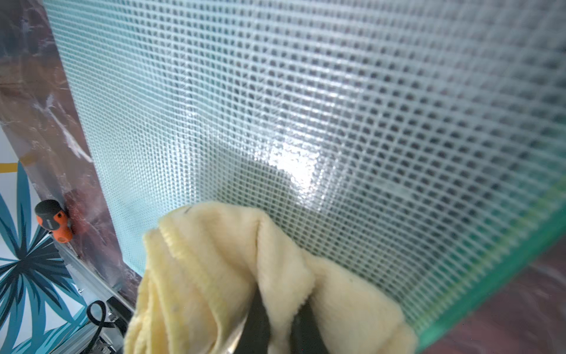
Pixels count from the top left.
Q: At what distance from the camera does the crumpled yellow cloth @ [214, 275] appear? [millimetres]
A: 78 millimetres.
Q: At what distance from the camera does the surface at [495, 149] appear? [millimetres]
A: 50 millimetres.
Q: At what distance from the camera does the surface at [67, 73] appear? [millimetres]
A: 133 millimetres.
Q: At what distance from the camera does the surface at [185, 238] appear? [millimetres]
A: 80 millimetres.
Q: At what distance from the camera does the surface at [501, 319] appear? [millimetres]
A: 65 millimetres.
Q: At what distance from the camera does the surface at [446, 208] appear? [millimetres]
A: 61 millimetres.
